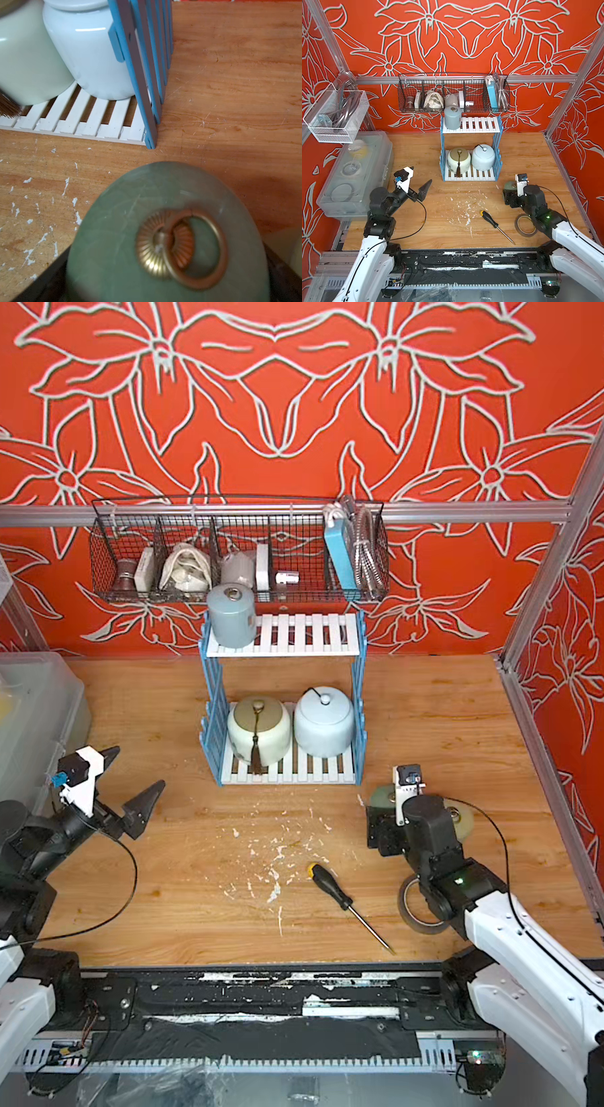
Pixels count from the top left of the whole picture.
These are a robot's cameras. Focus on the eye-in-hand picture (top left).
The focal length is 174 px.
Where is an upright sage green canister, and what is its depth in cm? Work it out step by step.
Location: (153, 206)
Edge pixels: (78, 231), (258, 231)
Apparent size = 258 - 78 = 180 px
Physical size ≈ 7.6 cm
Distance from the camera = focal length * physical size / apparent size = 174 * 7.6 / 180 = 7.3 cm
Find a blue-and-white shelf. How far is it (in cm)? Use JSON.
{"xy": [89, 122], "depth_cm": 24.3}
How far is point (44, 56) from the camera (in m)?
0.225
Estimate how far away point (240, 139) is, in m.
0.235
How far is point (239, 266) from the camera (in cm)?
6.2
